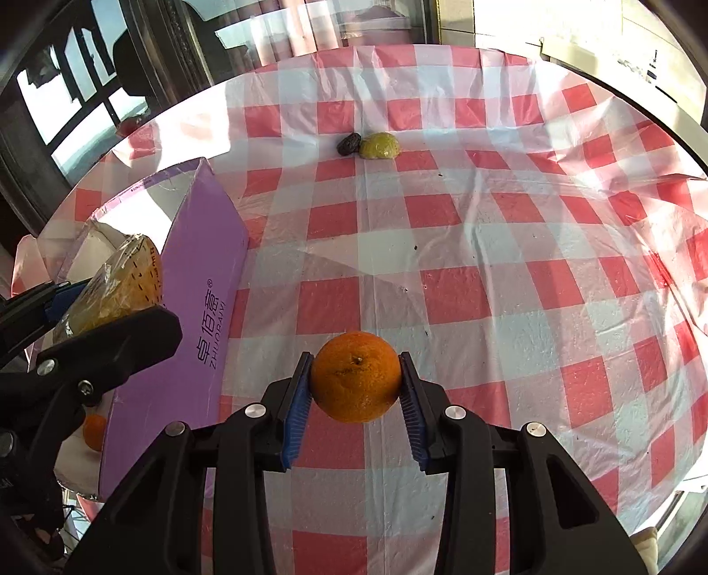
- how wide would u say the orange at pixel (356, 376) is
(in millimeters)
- 35 mm
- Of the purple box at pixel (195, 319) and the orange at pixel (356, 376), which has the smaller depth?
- the orange
